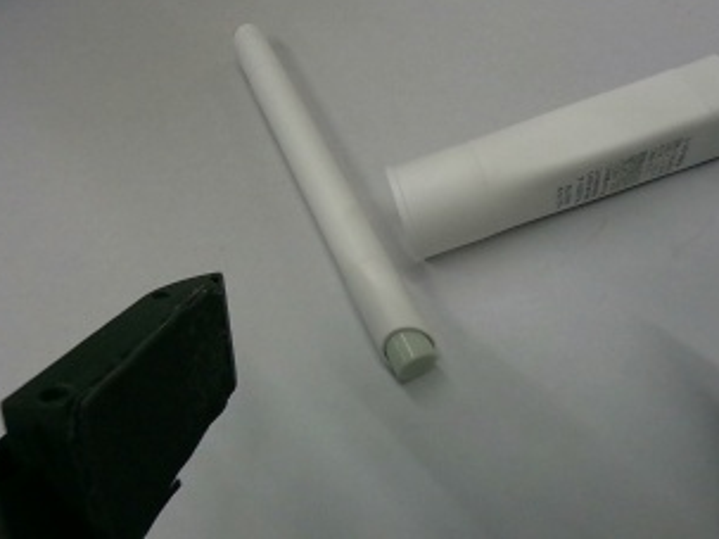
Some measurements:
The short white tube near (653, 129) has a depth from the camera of 12.0cm.
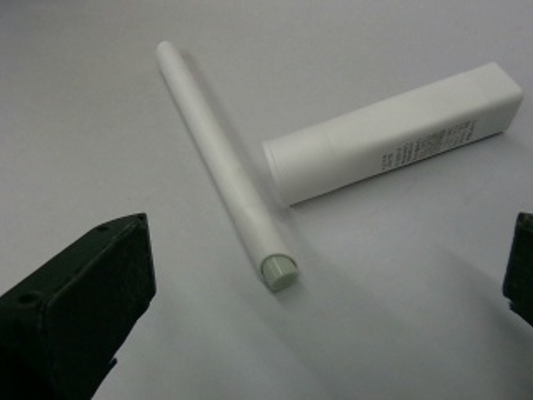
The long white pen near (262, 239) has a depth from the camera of 11.9cm.
